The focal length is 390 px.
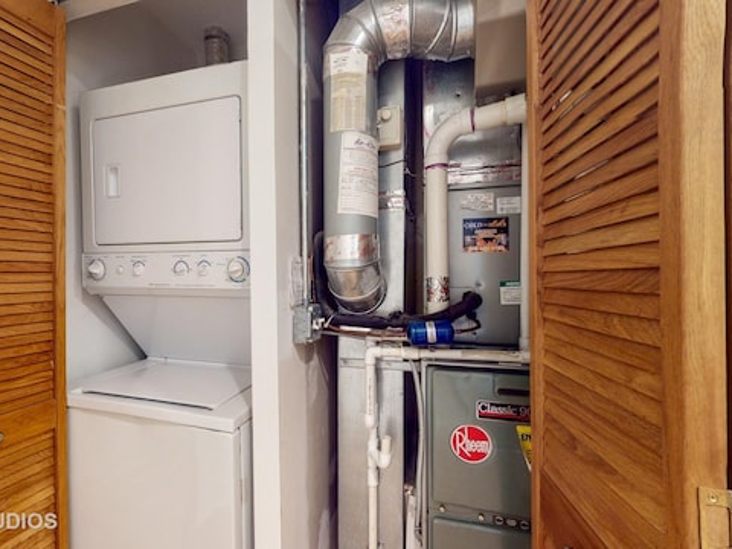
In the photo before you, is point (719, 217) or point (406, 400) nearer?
point (719, 217)

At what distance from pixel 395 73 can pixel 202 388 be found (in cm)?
151

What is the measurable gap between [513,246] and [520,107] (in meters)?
0.49

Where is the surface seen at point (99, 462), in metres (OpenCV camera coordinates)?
(-1.00, 0.71, 1.36)

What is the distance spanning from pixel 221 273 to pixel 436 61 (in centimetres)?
124

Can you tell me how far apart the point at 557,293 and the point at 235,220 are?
1064mm

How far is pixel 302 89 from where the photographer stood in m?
1.37

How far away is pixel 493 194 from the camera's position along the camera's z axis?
156 centimetres

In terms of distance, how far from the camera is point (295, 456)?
135cm

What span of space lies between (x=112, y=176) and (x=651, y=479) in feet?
6.21

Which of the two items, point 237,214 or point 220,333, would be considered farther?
point 220,333

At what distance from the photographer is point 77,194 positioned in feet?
5.28

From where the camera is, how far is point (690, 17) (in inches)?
21.0

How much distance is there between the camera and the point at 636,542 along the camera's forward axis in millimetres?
648

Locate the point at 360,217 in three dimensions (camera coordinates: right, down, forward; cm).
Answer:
(-3, -20, 138)

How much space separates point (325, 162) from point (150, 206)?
2.42ft

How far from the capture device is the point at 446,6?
1.40 metres

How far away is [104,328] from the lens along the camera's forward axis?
1740mm

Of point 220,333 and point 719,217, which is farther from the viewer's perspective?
point 220,333

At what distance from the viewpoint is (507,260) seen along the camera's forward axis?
61.3 inches

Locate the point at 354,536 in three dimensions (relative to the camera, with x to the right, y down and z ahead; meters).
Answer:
(-0.05, 1.05, 1.56)
